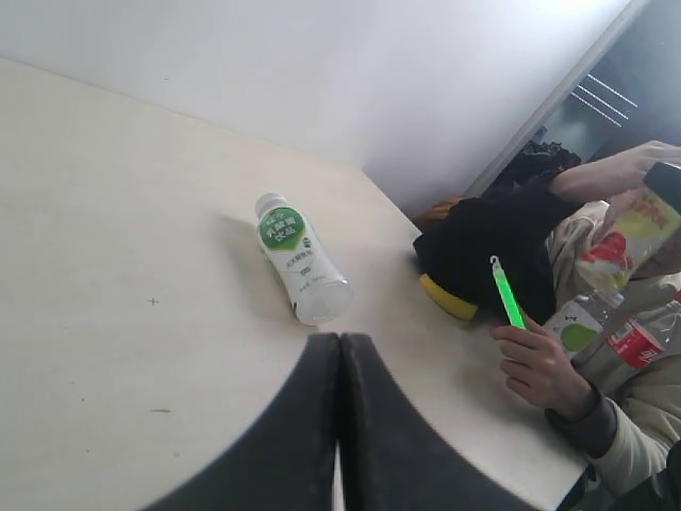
> I'd like to know the width of the white bottle at [320, 293].
[1] 2.8 centimetres
[2] 5.3 centimetres
[3] 10.1 centimetres
[4] 19.5 centimetres
2
> How far away does the white bottle at [320, 293] sit from the point where this was shot?
[1] 52.5 centimetres
[2] 245.3 centimetres
[3] 24.3 centimetres
[4] 113.5 centimetres
1
